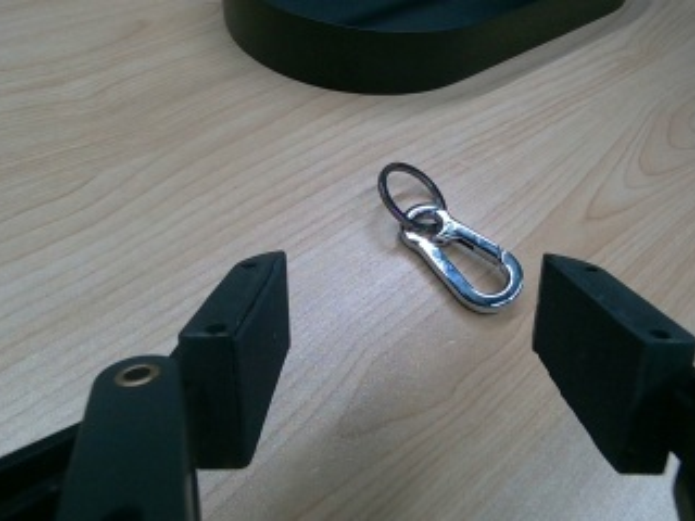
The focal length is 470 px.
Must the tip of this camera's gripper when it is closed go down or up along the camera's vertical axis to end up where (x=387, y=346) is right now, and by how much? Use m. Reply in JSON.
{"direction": "down", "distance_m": 0.020}

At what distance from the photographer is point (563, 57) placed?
255mm

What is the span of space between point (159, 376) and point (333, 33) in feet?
0.583

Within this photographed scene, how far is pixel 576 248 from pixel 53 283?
17.8cm

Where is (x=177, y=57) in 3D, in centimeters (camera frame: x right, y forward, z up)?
(-8.1, 22.6, 9.7)

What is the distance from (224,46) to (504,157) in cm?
14.8

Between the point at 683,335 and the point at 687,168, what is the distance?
181 millimetres

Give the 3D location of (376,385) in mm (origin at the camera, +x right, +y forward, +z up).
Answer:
(9, 135, -36)

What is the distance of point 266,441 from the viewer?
0.124 m

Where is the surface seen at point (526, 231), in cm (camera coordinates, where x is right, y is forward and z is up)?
(6.8, 17.5, 1.1)

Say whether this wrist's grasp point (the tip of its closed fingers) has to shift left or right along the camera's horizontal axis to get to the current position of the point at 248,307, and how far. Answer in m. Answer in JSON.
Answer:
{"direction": "left", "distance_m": 0.031}

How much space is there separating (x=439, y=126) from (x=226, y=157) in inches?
3.69

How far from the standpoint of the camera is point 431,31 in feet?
0.672

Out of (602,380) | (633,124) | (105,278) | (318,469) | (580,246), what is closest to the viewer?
(602,380)

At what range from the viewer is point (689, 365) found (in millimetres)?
65

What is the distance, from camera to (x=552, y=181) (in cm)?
19.3

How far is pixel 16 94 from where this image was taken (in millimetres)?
201

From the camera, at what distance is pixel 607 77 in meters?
0.246

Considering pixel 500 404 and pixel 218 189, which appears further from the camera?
pixel 218 189

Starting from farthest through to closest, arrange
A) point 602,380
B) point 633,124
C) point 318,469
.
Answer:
point 633,124
point 318,469
point 602,380

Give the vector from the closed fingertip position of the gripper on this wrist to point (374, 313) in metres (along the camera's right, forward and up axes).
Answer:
(-0.006, 0.037, -0.010)

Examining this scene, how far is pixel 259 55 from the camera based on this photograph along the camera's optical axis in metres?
0.226

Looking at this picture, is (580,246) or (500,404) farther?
(580,246)

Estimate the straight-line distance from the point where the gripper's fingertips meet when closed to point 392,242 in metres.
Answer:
0.057

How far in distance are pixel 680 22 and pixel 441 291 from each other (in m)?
0.284

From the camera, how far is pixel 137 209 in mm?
169

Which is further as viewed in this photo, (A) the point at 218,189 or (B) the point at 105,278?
(A) the point at 218,189
